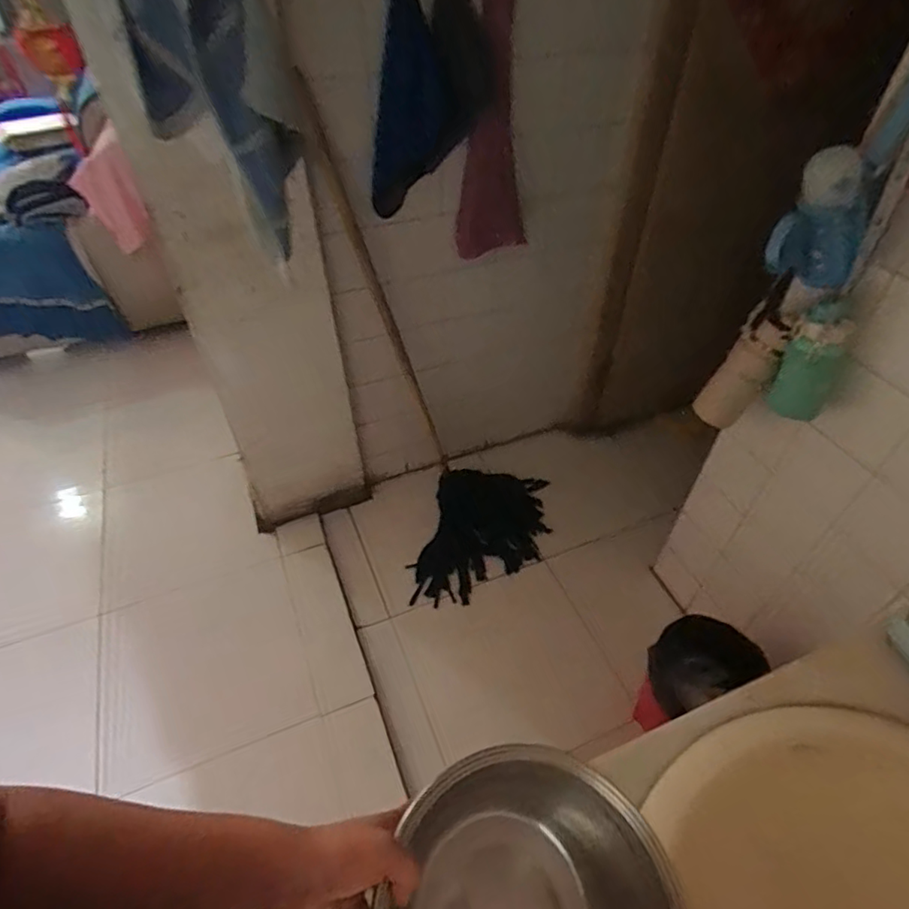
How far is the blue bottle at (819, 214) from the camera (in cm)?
78.2
